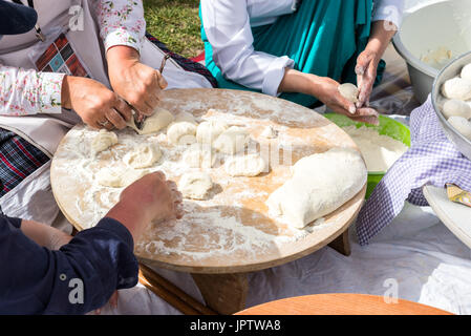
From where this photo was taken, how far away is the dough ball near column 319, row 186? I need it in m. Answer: The dough ball near column 319, row 186 appears at a camera distance of 1.66 metres.
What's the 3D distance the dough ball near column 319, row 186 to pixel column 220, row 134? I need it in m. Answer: The 3D distance between the dough ball near column 319, row 186 and pixel column 220, row 134 comes to 0.35 metres.
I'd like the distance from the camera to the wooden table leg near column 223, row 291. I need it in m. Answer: The distance between the lens and the wooden table leg near column 223, row 291 is 1.66 metres.
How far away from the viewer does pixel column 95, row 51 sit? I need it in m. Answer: Along the camera's viewing axis, pixel column 95, row 51 is 2.00 metres out.
